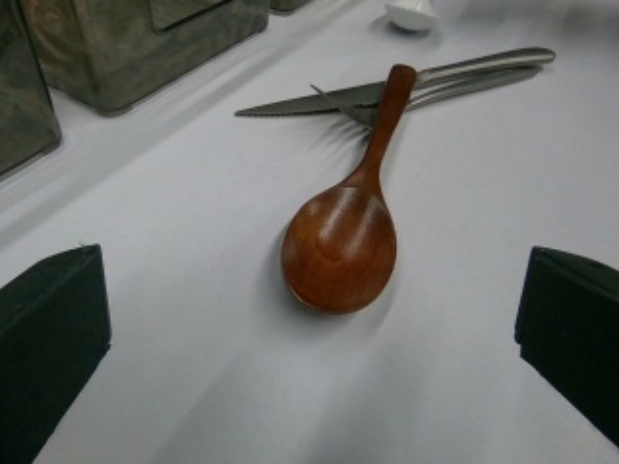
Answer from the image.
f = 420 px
What is the depth value of pixel (x=507, y=254)?
A: 0.059 m B: 0.105 m C: 0.187 m
C
Give an estimate of the distance between pixel (x=507, y=254) and pixel (x=142, y=256).
A: 0.071 m B: 0.152 m
B
Could you estimate how far pixel (x=68, y=33) is from the camera?
A: 0.106 m B: 0.302 m C: 0.179 m
C
What's the depth to pixel (x=142, y=256)?
A: 0.592 m B: 0.157 m C: 0.081 m D: 0.304 m
B
How far into the scene is pixel (x=134, y=196), counting from the camera?
A: 0.083 m B: 0.176 m
B
Measure how far pixel (x=364, y=325) and pixel (x=294, y=227) are from each other.
A: 0.028 m B: 0.018 m C: 0.044 m D: 0.012 m
C
How far away from the viewer does pixel (x=294, y=227) sit?
A: 0.157 m B: 0.078 m
A
I want to know how far pixel (x=364, y=325) is from the camera.
A: 0.153 m B: 0.080 m C: 0.292 m
A
